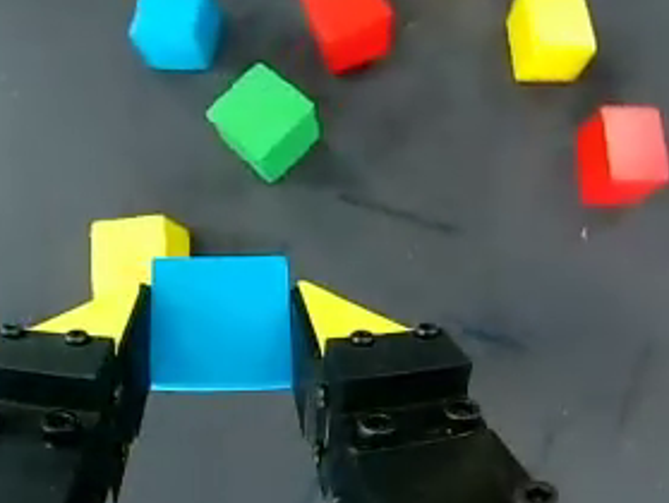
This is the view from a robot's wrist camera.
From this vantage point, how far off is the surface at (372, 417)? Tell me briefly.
Depth: 7.5 cm.
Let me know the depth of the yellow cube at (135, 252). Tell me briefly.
Maybe 17.5 cm.
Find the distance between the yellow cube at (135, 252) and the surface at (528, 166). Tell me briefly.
About 16.0 cm apart.
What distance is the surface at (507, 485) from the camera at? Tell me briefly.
Estimated at 6.2 cm.
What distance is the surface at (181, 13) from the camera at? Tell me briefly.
18.9 cm, roughly.
